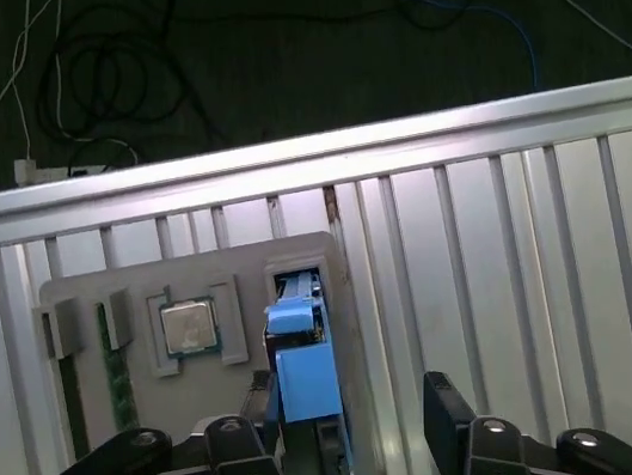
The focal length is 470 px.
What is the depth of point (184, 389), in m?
0.323
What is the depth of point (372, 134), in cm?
33.4
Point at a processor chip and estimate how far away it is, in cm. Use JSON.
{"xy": [186, 320], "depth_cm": 31.2}
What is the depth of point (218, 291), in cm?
31.6
